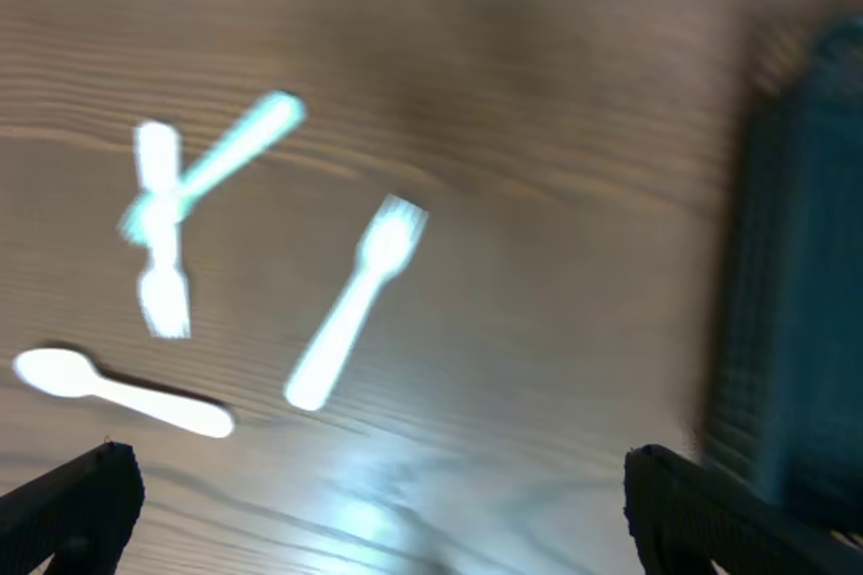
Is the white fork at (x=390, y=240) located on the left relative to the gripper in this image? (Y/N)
N
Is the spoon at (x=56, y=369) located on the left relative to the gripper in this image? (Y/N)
Y
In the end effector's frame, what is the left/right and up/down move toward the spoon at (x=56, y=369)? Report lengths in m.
The sideways and vertical offset from the gripper's axis to the spoon at (x=56, y=369) is 0.240 m left and 0.154 m down.
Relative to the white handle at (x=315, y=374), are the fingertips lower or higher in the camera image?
The fingertips are lower in the camera image.
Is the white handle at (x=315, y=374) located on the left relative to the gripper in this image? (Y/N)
Y
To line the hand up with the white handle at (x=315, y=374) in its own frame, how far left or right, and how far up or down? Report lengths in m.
It's 0.041 m left and 0.145 m down in the gripper's frame.
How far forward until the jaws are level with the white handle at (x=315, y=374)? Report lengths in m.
Estimated 0.233 m.
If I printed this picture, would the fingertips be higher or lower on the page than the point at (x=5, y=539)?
The fingertips are higher in the picture.
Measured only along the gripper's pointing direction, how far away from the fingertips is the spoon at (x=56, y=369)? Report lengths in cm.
Around 25.1 cm forward.
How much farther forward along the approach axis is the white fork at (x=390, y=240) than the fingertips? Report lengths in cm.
I'd say 27.2 cm.
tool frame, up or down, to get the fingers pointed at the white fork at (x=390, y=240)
For pointing at the white fork at (x=390, y=240), the required vertical shift in the gripper frame is down.
